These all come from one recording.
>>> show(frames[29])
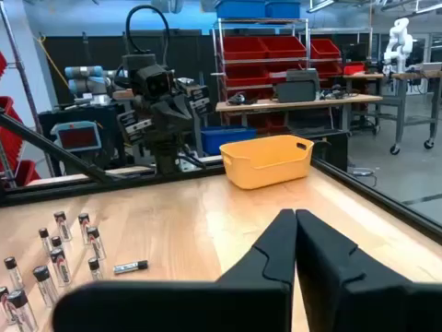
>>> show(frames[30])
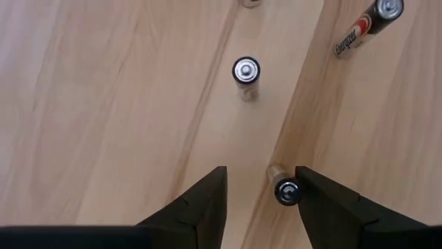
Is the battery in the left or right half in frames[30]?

right

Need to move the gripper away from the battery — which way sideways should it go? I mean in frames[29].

right

